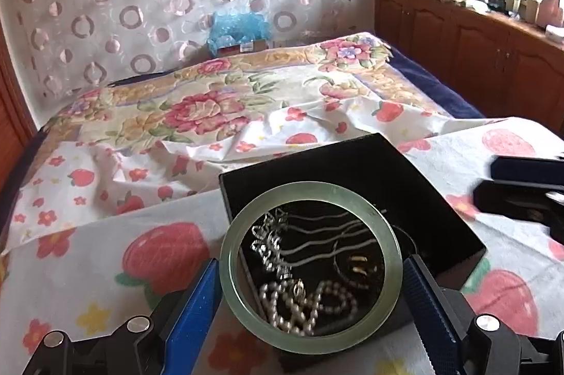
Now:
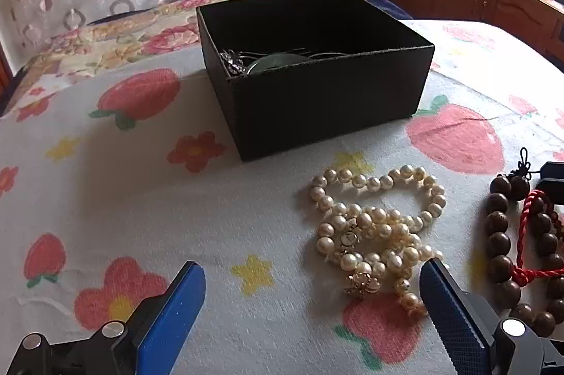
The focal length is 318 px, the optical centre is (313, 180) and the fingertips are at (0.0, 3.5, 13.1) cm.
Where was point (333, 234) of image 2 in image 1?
out of view
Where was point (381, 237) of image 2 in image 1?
out of view
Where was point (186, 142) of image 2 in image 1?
[225, 342]
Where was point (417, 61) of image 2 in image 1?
[468, 267]
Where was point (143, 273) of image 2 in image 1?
out of view
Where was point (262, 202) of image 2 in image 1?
out of view
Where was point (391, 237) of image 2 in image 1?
out of view
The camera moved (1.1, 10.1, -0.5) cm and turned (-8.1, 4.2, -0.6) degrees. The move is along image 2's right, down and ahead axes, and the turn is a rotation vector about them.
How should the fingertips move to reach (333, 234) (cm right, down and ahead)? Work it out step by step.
Same point in image 1: out of view, so can't triangulate
Depth by eye ~ 14.9 cm
Right of the camera = (x - centre x) * depth / focal length = (333 - 313) * 14.9 / 318 = 0.9 cm
Down from the camera = (y - centre y) * depth / focal length = (234 - 180) * 14.9 / 318 = 2.5 cm
From the fingertips = (right, down, depth) - fingertips = (0.9, 2.5, 14.9) - (0.0, 3.5, 13.1) = (0.9, -1.0, 1.8) cm
Is that point where the fingertips would close? no
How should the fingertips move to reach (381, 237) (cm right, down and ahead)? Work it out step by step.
Same point in image 1: out of view, so can't triangulate
Depth by eye ~ 14.1 cm
Right of the camera = (x - centre x) * depth / focal length = (381 - 313) * 14.1 / 318 = 3.0 cm
Down from the camera = (y - centre y) * depth / focal length = (237 - 180) * 14.1 / 318 = 2.5 cm
From the fingertips = (right, down, depth) - fingertips = (3.0, 2.5, 14.1) - (0.0, 3.5, 13.1) = (3.0, -1.0, 1.0) cm
Is that point where the fingertips would close? maybe
